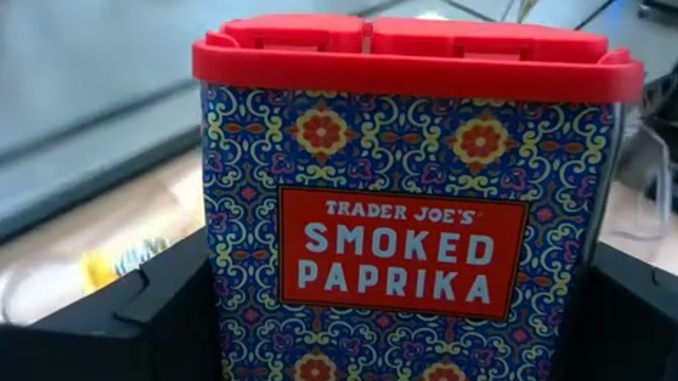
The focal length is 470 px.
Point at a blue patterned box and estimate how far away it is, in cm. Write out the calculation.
Position in the image: (357, 320)
Edges: (207, 207), (602, 207)
Apparent span = 602 - 207 = 395 px
True span ≈ 5.7 cm
Distance = focal length · true span / apparent span = 470 · 5.7 / 395 = 6.8 cm
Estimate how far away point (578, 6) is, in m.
2.936
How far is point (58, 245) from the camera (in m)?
0.386
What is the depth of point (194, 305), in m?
0.071
